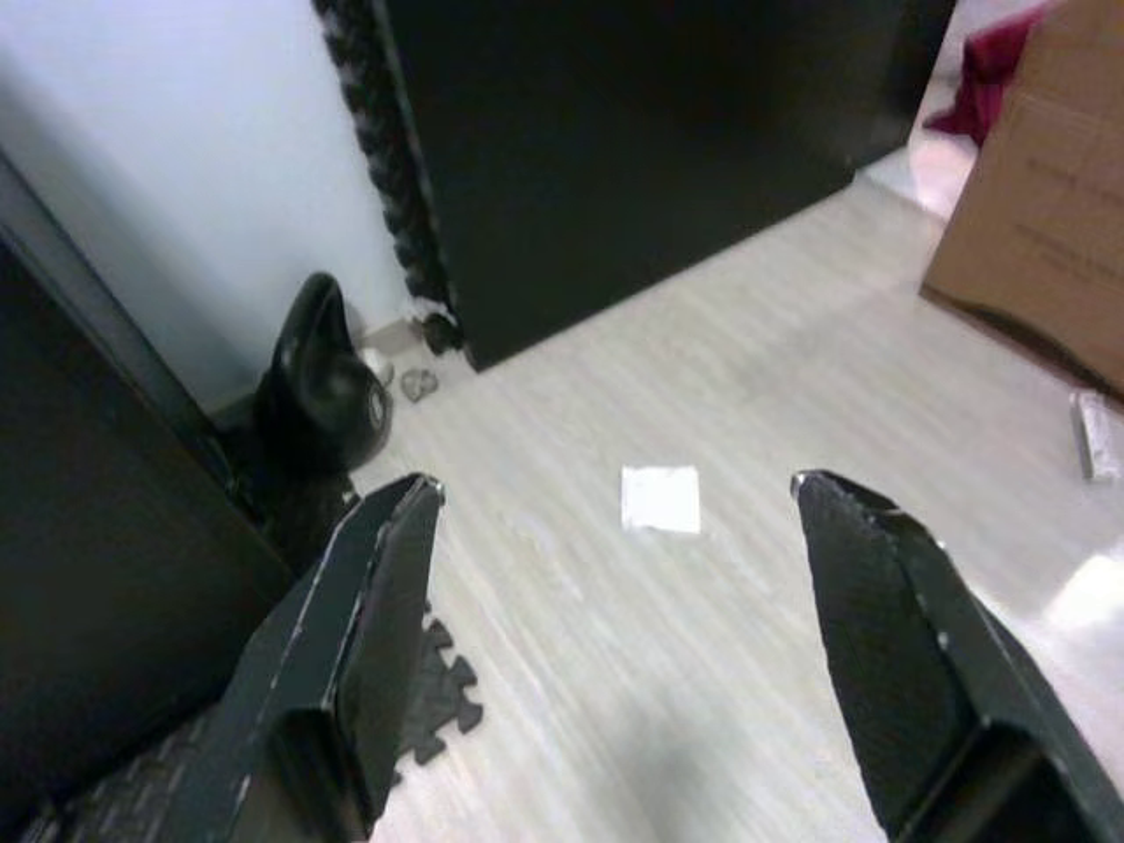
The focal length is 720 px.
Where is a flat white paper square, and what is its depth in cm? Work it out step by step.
Pixel: (662, 499)
Edge pixels: (620, 500), (699, 500)
Size in the image = 699 − 620 = 79 px
True size ≈ 10.1 cm
Distance from the camera = focal length × true size ÷ size in the image = 720 × 10.1 ÷ 79 = 92.1 cm
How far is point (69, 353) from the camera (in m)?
0.470
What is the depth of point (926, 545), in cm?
8.3
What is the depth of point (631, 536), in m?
0.895
